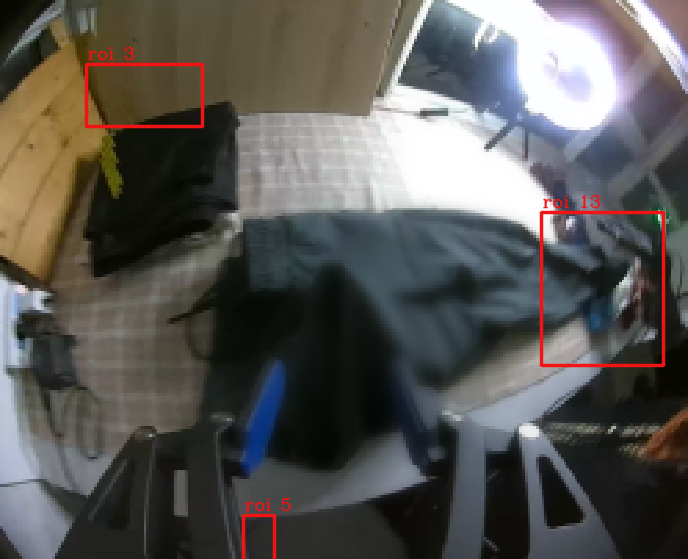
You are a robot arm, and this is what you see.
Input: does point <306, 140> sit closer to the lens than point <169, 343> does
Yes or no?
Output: no
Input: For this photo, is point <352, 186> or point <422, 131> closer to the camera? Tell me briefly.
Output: Looks like point <352, 186>.
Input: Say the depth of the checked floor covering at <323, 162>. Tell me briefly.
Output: 40.6 centimetres or so.
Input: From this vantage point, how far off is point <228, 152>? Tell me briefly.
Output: 32.2 centimetres.
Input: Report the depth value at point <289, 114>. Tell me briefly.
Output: 44.7 centimetres.
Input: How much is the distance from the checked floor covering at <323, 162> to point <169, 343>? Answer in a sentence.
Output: I get 34.2 centimetres.
